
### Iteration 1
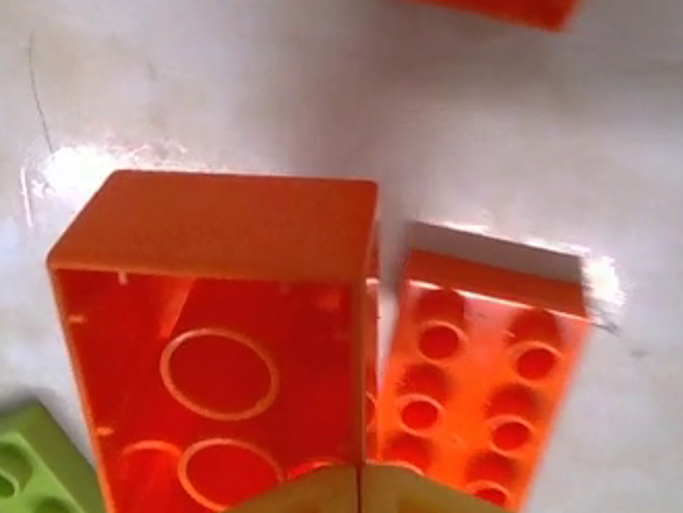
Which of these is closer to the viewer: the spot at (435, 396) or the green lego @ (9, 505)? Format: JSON {"answer": "spot at (435, 396)"}
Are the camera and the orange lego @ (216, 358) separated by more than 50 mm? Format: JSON {"answer": true}
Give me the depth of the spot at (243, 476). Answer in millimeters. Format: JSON {"answer_mm": 110}

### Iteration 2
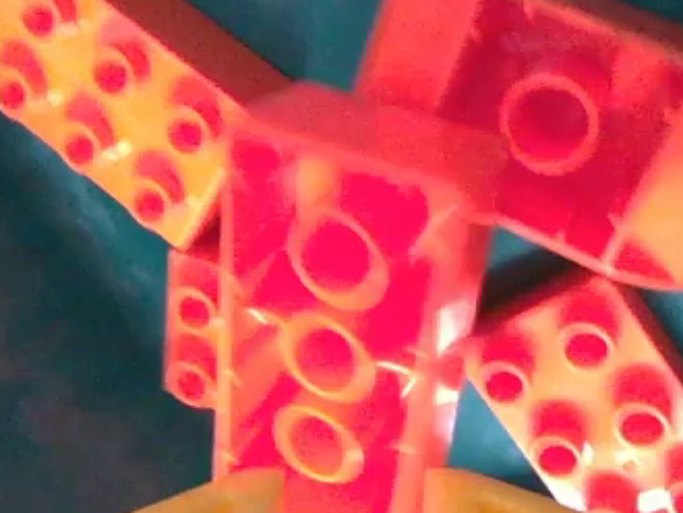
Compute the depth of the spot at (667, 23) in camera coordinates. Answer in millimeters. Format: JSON {"answer_mm": 113}
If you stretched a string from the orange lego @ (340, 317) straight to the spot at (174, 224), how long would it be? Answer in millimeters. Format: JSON {"answer_mm": 52}
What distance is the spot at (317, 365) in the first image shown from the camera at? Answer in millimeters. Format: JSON {"answer_mm": 103}

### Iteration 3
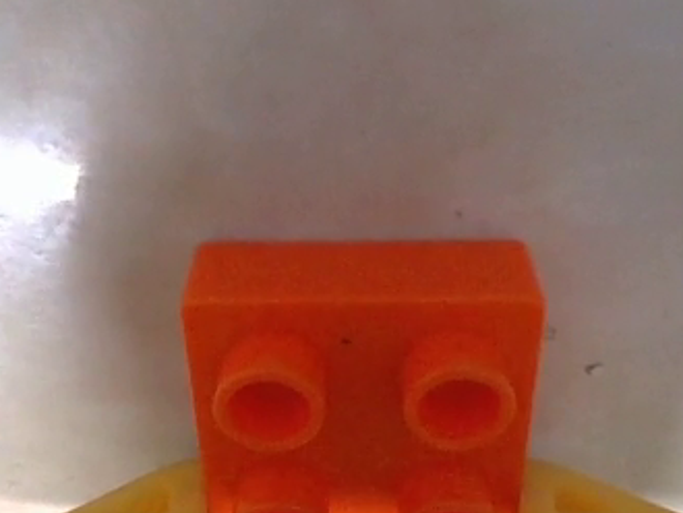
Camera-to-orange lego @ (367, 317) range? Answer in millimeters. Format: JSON {"answer_mm": 70}
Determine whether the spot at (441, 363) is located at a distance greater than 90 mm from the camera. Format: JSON {"answer": false}
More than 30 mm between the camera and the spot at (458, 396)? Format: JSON {"answer": true}
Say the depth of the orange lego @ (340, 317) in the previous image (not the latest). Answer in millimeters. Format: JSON {"answer_mm": 103}
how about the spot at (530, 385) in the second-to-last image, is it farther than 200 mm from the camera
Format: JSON {"answer": false}

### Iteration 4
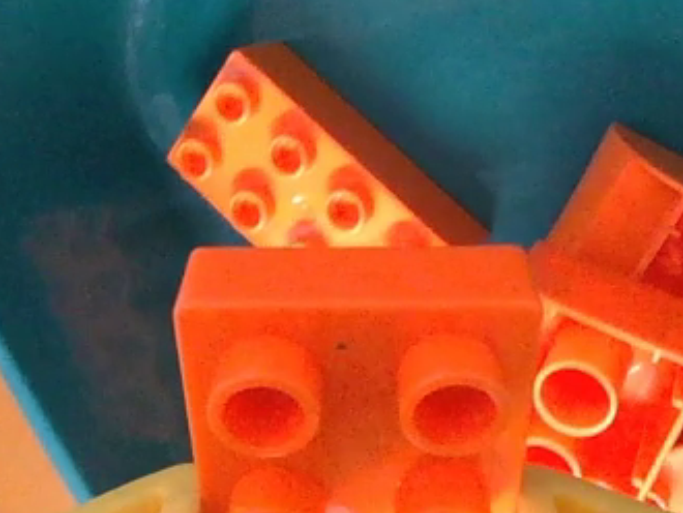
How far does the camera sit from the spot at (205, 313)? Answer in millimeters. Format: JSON {"answer_mm": 69}
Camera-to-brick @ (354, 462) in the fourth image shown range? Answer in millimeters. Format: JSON {"answer_mm": 77}
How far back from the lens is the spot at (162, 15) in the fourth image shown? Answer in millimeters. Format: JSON {"answer_mm": 186}
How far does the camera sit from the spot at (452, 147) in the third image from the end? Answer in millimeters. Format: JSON {"answer_mm": 98}
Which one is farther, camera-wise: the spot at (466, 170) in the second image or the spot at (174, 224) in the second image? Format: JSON {"answer": "spot at (174, 224) in the second image"}
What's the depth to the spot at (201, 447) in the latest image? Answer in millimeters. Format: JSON {"answer_mm": 76}
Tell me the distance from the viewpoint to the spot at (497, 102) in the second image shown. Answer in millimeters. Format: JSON {"answer_mm": 111}
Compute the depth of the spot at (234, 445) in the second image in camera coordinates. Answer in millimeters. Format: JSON {"answer_mm": 122}
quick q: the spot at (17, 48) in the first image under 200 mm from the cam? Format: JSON {"answer": true}
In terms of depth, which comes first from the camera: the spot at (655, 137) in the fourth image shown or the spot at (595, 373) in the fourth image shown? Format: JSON {"answer": "spot at (595, 373) in the fourth image shown"}
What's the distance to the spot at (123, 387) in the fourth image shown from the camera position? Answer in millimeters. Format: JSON {"answer_mm": 170}
